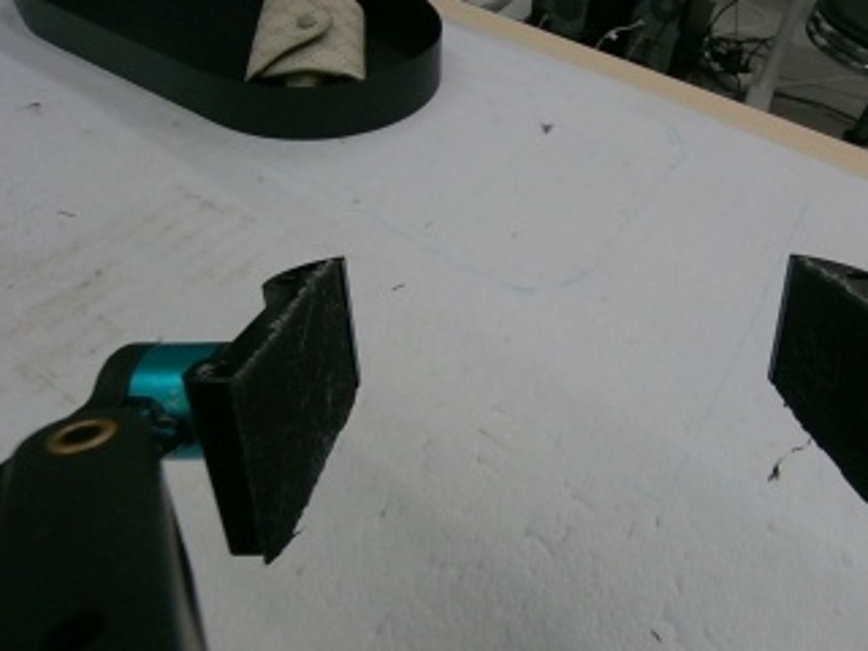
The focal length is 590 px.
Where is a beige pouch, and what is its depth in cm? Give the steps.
Pixel: (307, 47)
Opposite edges: (253, 43), (362, 43)
Apparent size = 362 − 253 = 109 px
Real size ≈ 5.8 cm
Depth = focal length × real size ÷ apparent size = 590 × 5.8 ÷ 109 = 31.4 cm
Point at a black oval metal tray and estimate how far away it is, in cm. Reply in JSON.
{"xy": [147, 50], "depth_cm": 30.3}
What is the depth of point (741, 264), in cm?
27.5
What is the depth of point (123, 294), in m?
0.230
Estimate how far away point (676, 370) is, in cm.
23.0
